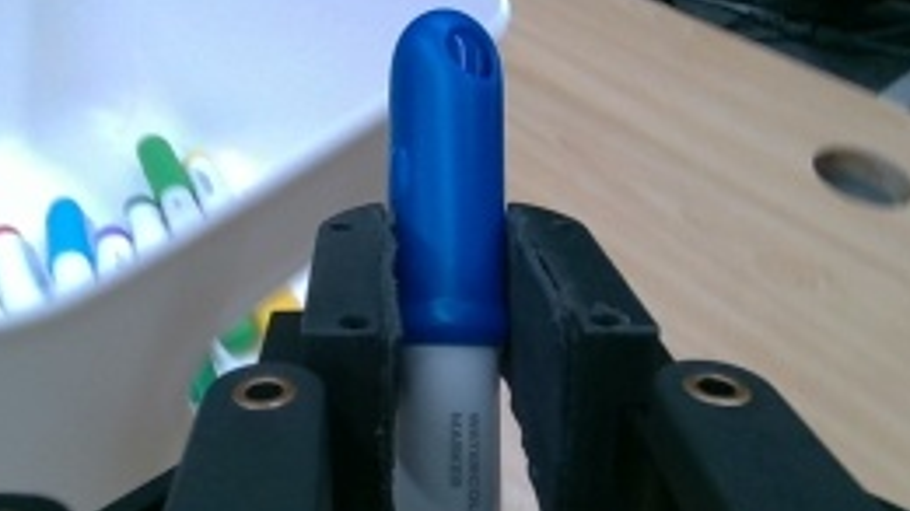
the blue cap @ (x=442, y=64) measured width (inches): 0.6
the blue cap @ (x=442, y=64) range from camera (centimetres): 11.0
